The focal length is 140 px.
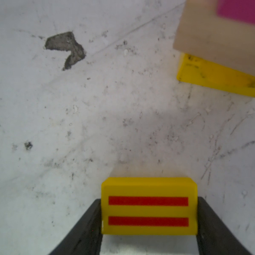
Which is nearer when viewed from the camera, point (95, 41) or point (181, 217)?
point (181, 217)

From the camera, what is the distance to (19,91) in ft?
0.39

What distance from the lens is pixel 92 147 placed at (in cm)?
10.8

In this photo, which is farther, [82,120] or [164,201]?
[82,120]

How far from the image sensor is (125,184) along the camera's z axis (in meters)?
0.09

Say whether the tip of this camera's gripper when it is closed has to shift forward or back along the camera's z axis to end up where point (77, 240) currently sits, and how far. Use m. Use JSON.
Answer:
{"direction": "back", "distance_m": 0.027}

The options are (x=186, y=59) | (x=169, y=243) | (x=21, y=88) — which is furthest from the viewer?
(x=21, y=88)

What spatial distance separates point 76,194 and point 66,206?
0.01m

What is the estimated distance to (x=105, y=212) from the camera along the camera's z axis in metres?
0.09

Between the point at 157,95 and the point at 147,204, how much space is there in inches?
2.64

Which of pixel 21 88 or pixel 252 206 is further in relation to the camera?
pixel 21 88

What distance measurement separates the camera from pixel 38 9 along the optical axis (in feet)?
0.39

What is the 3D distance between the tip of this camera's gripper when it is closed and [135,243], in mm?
27

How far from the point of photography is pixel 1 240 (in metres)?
0.12

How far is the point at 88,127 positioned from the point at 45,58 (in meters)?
0.06

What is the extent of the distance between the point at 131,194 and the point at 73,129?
0.06 m

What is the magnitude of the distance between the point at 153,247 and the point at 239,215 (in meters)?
0.06

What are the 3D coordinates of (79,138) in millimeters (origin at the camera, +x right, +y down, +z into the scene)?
(-33, 7, 110)

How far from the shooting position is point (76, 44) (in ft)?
0.37

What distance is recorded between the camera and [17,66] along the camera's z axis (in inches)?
4.74

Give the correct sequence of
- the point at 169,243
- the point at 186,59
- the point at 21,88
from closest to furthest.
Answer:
the point at 186,59, the point at 169,243, the point at 21,88

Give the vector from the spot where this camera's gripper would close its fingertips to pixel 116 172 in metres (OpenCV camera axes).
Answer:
(-0.020, -0.018, 0.009)

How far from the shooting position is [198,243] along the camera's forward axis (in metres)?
0.09

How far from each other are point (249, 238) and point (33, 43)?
0.20 metres

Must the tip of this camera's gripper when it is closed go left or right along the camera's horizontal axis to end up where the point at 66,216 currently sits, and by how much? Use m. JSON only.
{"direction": "left", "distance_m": 0.054}

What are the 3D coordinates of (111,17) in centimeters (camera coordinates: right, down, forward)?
(-1.2, -7.8, 10.9)

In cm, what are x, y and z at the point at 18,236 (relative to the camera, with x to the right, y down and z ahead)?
(-7.4, 7.1, 11.4)
